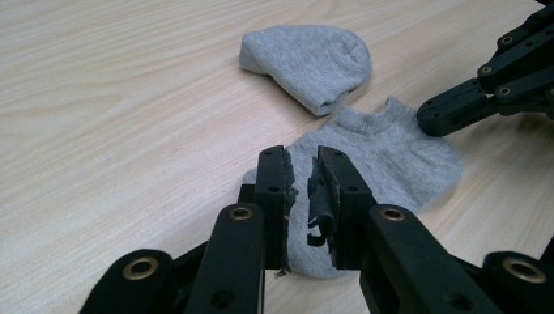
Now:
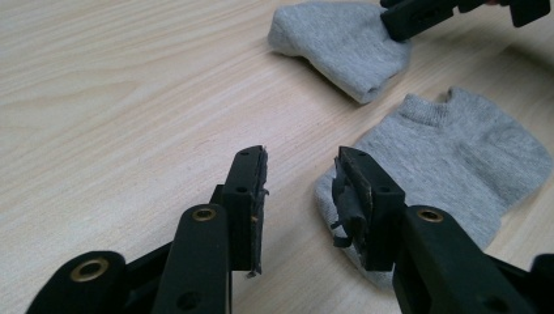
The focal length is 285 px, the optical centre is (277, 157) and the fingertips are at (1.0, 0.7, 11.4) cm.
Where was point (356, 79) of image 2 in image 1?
[311, 94]
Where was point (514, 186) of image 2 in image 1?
[424, 189]
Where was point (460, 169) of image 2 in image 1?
[382, 173]
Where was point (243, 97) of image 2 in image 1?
[216, 110]
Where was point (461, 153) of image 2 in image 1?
[384, 159]
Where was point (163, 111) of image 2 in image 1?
[143, 122]
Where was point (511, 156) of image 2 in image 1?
[425, 162]
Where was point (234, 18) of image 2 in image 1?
[211, 39]
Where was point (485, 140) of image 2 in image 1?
[408, 148]
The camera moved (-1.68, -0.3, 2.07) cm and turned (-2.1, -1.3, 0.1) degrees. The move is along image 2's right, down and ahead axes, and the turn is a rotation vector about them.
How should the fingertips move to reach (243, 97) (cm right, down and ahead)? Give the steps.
Same point in image 1: (216, 110)
Lens distortion: small
Corrected for the turn = (216, 110) rotated by (2.1, 1.3, -0.1) degrees = (222, 100)
Parallax in x = 222 − 243 = -21 px
Pixels from centre = 222 − 277 = -55 px
Depth = (focal length × move right − pixels from centre × move ahead) ÷ parallax = (285 × (-1.68) − (-55) × 2.07) ÷ (-21) = (-478.8 − (-113.85)) ÷ (-21) = -364.95 ÷ (-21) = 17.4 cm
Right of the camera = (x − centre x) × depth ÷ focal length = (243 − 277) × 17.4 ÷ 285 = -2.1 cm
Down from the camera = (y − centre y) × depth ÷ focal length = (97 − 157) × 17.4 ÷ 285 = -3.7 cm
From the fingertips = (right, down, depth) − fingertips = (-2.1, -3.7, 17.4) − (1.0, 0.7, 11.4) = (-3.1, -4.4, 6.0) cm
Between the fingers? no
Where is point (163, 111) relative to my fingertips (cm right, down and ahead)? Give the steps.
Same point in image 1: (143, 122)
Lens distortion: small
Corrected for the turn = (143, 122) rotated by (2.1, 1.3, -0.1) degrees = (150, 112)
Parallax in x = 150 − 163 = -13 px
Pixels from centre = 150 − 277 = -127 px
Depth = (focal length × move right − pixels from centre × move ahead) ÷ parallax = (285 × (-1.68) − (-127) × 2.07) ÷ (-13) = (-478.8 − (-262.89)) ÷ (-13) = -215.91 ÷ (-13) = 16.6 cm
Right of the camera = (x − centre x) × depth ÷ focal length = (163 − 277) × 16.6 ÷ 285 = -6.6 cm
Down from the camera = (y − centre y) × depth ÷ focal length = (111 − 157) × 16.6 ÷ 285 = -2.7 cm
From the fingertips = (right, down, depth) − fingertips = (-6.6, -2.7, 16.6) − (1.0, 0.7, 11.4) = (-7.6, -3.4, 5.2) cm
Between the fingers? no
